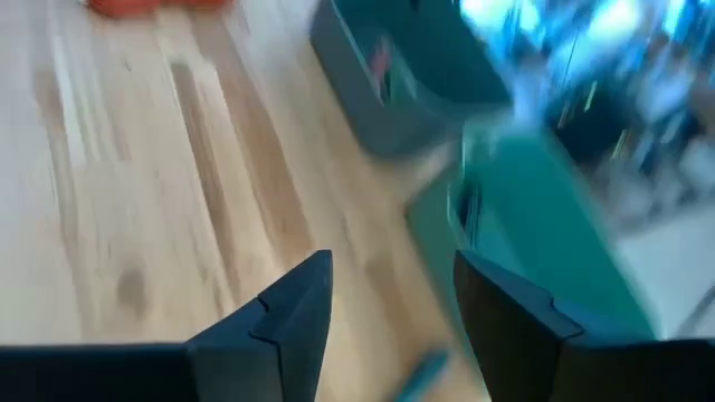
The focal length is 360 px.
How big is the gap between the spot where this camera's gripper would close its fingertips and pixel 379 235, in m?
0.285

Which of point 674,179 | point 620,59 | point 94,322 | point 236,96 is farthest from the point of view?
point 620,59

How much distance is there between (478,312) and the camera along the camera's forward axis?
8.8 cm

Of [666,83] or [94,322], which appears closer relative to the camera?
[94,322]

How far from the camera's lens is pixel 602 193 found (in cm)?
274.4

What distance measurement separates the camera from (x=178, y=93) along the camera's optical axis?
0.340 m

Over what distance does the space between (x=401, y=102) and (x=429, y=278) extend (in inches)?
7.42

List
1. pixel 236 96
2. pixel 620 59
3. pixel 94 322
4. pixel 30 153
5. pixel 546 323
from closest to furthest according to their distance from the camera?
pixel 546 323 → pixel 94 322 → pixel 30 153 → pixel 236 96 → pixel 620 59

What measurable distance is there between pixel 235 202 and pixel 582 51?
3.484 meters

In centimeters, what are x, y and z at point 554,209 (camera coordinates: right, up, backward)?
(23.2, -1.0, -44.1)

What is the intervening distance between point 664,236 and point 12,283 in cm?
383.0

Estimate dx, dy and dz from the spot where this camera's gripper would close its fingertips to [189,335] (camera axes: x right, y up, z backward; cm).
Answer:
(-13.7, -7.8, -14.9)

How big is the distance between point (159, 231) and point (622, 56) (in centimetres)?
350.1

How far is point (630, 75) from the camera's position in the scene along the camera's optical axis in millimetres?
2762

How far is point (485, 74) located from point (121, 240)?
0.438 m

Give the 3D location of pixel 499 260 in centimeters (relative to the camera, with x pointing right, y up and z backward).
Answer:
(17.7, -7.9, -47.4)

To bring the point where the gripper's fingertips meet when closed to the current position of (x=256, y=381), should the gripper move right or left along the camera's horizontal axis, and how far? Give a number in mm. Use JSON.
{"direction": "left", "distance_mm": 25}

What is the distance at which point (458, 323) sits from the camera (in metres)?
0.368

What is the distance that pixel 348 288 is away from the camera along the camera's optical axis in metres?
0.343

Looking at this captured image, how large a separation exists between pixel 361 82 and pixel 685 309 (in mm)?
3326

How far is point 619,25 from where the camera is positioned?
2771 mm

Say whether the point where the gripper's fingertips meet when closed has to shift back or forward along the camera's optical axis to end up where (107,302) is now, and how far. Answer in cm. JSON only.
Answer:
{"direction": "forward", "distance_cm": 13.2}

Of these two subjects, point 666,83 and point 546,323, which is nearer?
point 546,323

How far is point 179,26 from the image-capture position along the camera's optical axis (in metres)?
0.375

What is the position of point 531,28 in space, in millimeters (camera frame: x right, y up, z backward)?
(1469, 1525, -3165)

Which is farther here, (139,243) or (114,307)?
(139,243)

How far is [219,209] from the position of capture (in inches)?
12.26
